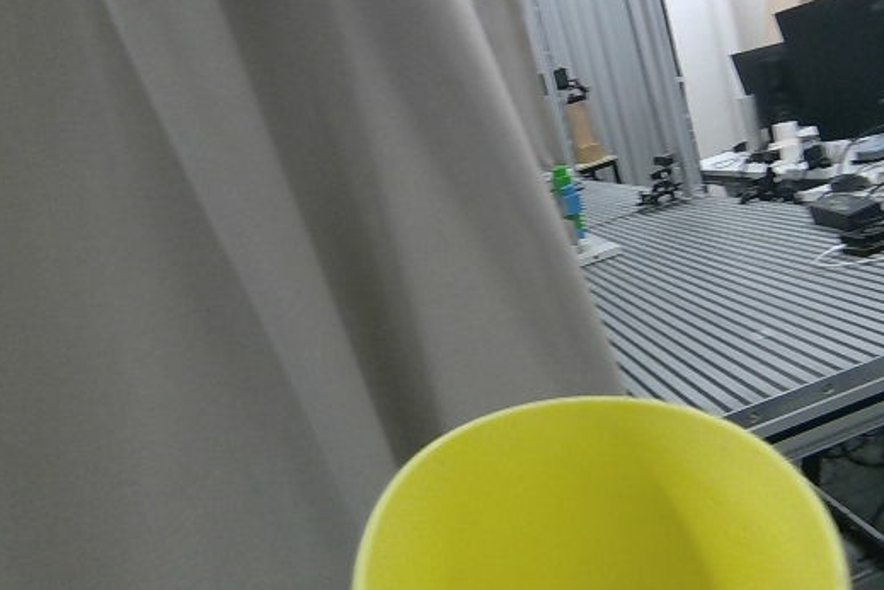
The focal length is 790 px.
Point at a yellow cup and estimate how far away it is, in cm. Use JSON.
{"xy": [591, 509], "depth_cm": 14.5}
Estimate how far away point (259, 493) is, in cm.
65.0
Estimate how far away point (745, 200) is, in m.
1.712
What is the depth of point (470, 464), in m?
0.136
